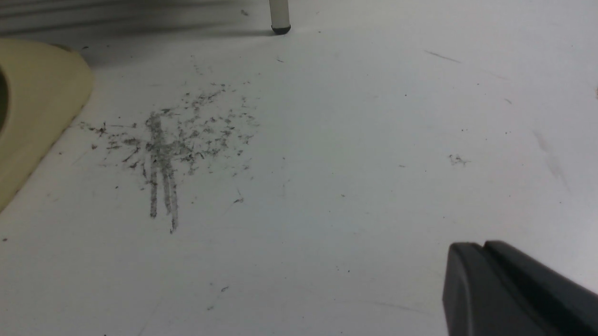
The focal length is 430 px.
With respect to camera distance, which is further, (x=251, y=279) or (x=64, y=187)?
(x=64, y=187)

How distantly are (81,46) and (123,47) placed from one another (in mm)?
55

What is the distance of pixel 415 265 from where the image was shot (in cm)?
26.3

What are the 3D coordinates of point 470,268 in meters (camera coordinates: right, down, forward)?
(0.040, 0.023, 0.100)

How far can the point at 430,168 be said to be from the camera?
0.32 m

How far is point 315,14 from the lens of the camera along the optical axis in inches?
20.44

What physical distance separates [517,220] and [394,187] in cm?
8.1

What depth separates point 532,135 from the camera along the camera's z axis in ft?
1.10

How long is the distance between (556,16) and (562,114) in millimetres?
177

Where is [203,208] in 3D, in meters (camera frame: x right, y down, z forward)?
(-0.069, 0.029, 0.310)

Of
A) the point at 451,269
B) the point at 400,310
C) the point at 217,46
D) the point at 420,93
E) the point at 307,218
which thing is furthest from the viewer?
the point at 217,46

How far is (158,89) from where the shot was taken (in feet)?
1.41

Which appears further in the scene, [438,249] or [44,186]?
[44,186]

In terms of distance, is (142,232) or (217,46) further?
(217,46)

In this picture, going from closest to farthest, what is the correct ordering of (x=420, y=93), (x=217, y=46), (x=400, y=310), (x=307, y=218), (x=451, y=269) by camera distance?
(x=451, y=269), (x=400, y=310), (x=307, y=218), (x=420, y=93), (x=217, y=46)

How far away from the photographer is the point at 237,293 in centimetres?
25.9

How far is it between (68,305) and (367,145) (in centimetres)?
23.4

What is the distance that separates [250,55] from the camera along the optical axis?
462 millimetres

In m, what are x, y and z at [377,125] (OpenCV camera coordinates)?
(0.066, -0.035, 0.360)

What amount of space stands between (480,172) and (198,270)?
0.21 metres

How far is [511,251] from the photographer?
11.0 centimetres

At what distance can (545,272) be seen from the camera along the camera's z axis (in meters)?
0.10

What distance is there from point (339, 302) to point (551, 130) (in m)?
0.22
